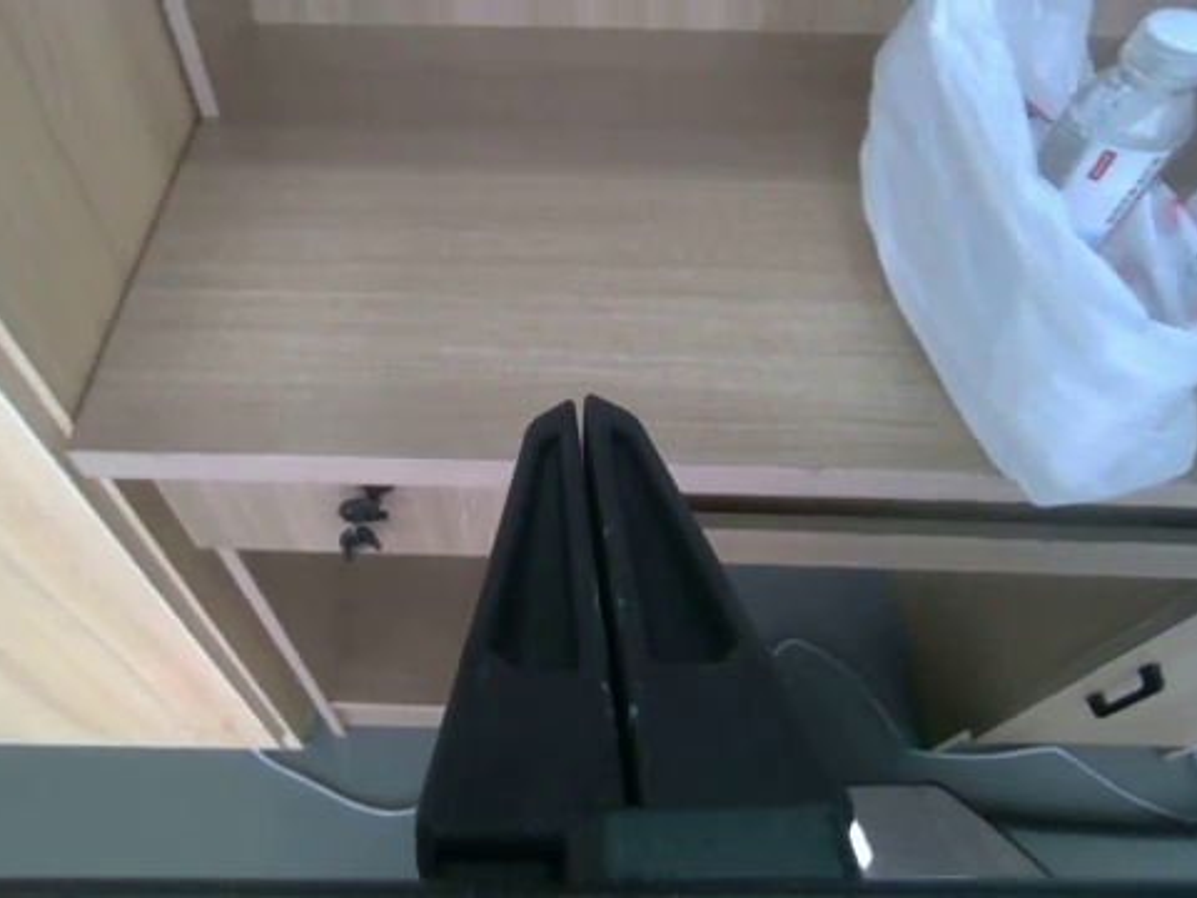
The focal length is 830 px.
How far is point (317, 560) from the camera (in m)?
0.91
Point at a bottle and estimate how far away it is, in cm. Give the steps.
Pixel: (1123, 128)
Edge pixels: (1090, 80), (1176, 148)
Size in pixels = √((1176 - 1090)² + (148 - 80)²) = 110 px
True size ≈ 5.2 cm
Distance = focal length × true size / size in pixels = 830 × 5.2 / 110 = 39.2 cm
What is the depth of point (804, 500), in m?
0.54
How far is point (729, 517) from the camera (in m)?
0.55
